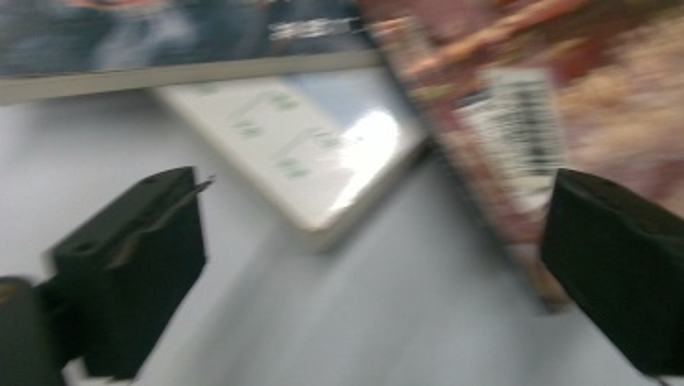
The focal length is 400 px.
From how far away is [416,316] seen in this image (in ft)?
0.404

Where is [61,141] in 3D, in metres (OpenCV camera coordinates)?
(-0.099, -0.018, 0.141)

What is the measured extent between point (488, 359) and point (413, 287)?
0.100 ft

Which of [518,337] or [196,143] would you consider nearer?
[518,337]

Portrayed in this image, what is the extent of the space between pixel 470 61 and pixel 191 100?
0.090m

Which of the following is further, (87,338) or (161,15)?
(161,15)

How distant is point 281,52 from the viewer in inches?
5.08

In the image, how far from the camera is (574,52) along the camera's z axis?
13.0cm

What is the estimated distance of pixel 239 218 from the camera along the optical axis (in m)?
0.133

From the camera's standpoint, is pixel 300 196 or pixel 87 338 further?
pixel 300 196

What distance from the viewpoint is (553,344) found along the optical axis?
0.122 metres

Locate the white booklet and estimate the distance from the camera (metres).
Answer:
[320,154], 0.123 metres

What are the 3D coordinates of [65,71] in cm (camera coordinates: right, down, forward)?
(-8.4, -3.7, 12.1)

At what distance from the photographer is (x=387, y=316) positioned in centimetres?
12.3

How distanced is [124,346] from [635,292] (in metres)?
0.082

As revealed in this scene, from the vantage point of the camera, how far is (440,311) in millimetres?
124

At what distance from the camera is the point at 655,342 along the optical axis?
61 millimetres

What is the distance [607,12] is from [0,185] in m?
0.214
